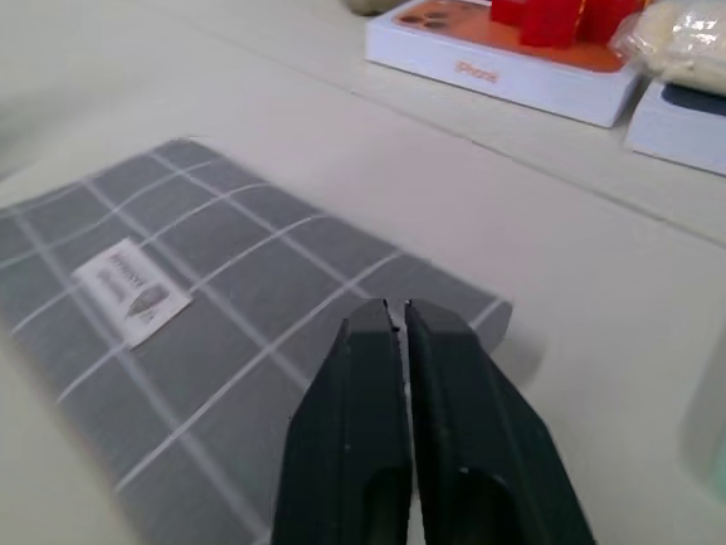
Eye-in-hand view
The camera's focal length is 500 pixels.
[INFO] lens-to-spot at x=380, y=54 distance (centimetres): 36.9
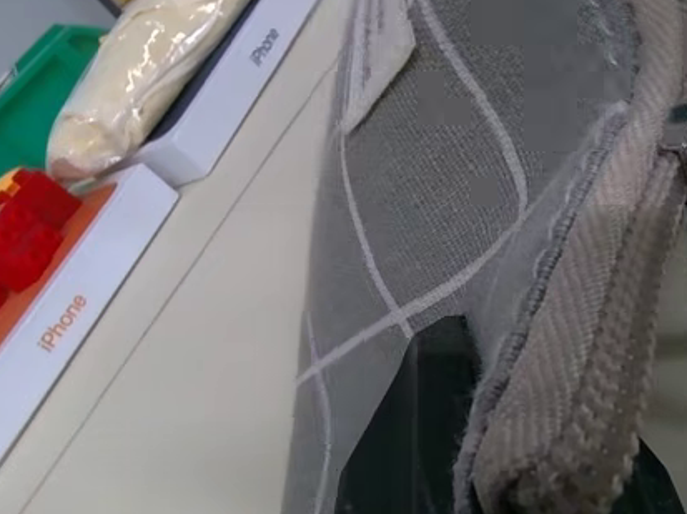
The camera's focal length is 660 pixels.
[INFO] lens-to-spot at x=378, y=301 distance (centimetres): 12.1
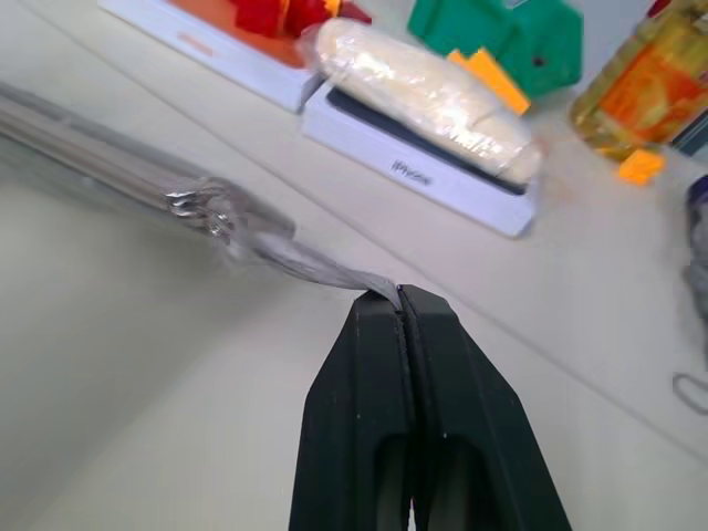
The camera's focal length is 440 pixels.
[INFO] lens-to-spot at x=458, y=61 distance (centimetres): 37.1
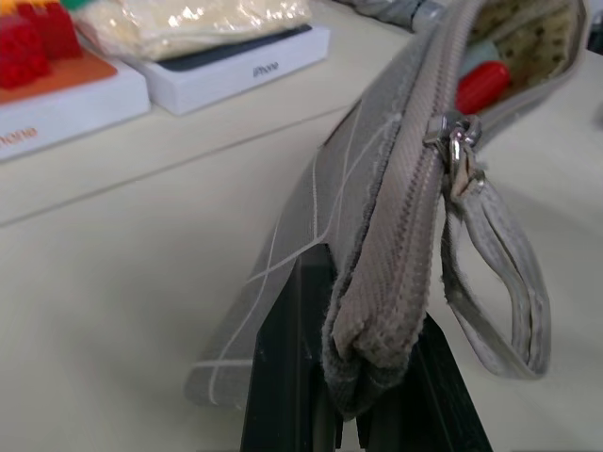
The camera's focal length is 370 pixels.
[INFO] lens-to-spot at x=206, y=132 distance (centimetres): 26.3
